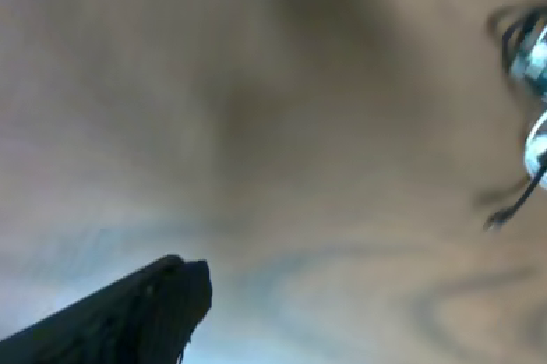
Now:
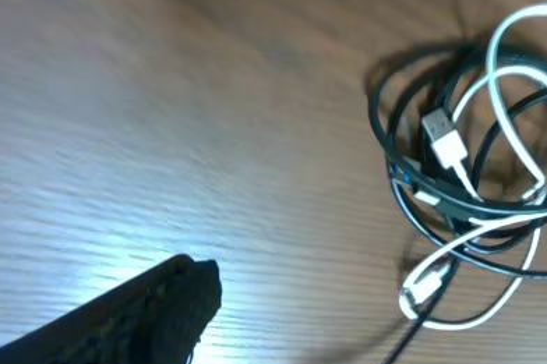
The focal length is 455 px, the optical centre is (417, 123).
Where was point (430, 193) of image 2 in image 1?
[536, 74]
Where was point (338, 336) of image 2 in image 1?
[492, 177]
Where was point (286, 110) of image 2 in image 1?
[450, 33]
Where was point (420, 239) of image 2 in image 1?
[531, 119]
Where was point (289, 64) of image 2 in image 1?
[449, 10]
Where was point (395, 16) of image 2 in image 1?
out of view
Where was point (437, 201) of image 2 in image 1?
[540, 80]
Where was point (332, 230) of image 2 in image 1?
[481, 105]
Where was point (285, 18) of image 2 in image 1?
out of view
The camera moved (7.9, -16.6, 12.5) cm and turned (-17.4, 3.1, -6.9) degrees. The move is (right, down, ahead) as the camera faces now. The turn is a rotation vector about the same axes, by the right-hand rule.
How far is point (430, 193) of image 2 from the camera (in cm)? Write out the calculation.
In image 1: (536, 74)
Lens distortion: small
Corrected for the turn = (536, 74) rotated by (17.4, -3.1, 6.9) degrees = (532, -58)
Disparity in y = -58 - 193 = -251 px
Pixels from centre = -58 - 123 = -181 px
Depth = (focal length * move down - pixels from centre * move ahead) / disparity = (455 * (-16.6) - (-181) * 12.5) / (-251) = (-7553 - (-2262.5)) / (-251) = -5290.5 / (-251) = 21.1 cm
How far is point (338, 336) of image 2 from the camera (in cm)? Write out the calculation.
In image 1: (492, 177)
Lens distortion: small
Corrected for the turn = (492, 177) rotated by (17.4, -3.1, 6.9) degrees = (469, 45)
Disparity in y = 45 - 336 = -291 px
Pixels from centre = 45 - 123 = -78 px
Depth = (focal length * move down - pixels from centre * move ahead) / disparity = (455 * (-16.6) - (-78) * 12.5) / (-291) = (-7553 - (-975)) / (-291) = -6578 / (-291) = 22.6 cm
